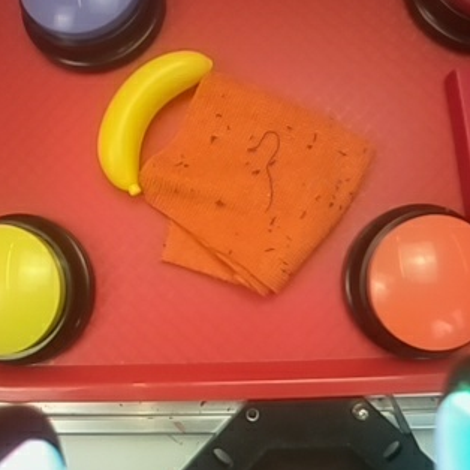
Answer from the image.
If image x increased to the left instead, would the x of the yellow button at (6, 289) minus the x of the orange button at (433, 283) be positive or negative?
positive

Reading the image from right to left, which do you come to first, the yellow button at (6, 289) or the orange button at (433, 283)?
the orange button

